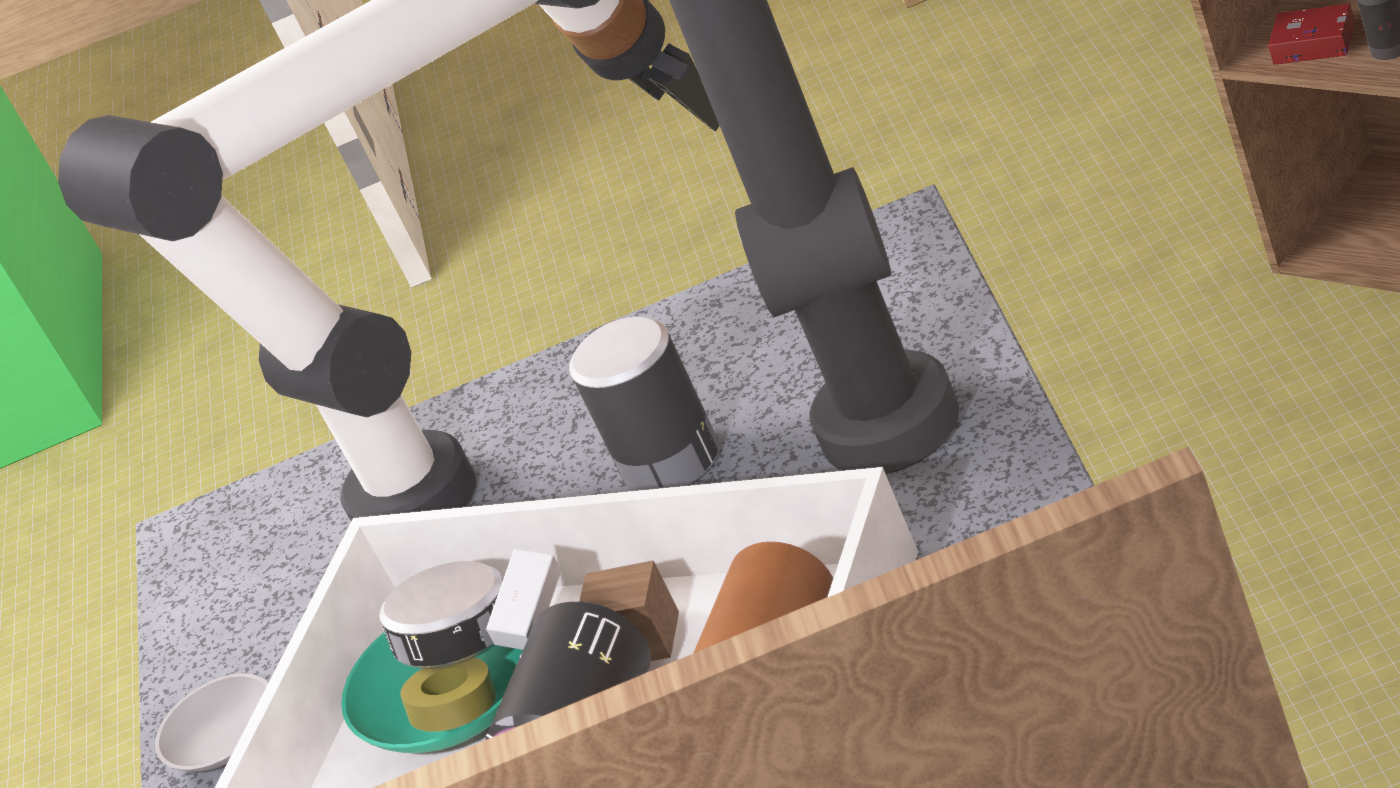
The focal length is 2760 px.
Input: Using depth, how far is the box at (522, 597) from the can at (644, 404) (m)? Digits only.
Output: 0.18
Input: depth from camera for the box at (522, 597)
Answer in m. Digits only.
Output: 1.80
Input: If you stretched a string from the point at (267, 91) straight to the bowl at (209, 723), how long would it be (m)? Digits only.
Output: 0.45
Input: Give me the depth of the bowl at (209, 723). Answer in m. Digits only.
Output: 1.93
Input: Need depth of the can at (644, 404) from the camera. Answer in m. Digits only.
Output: 1.90
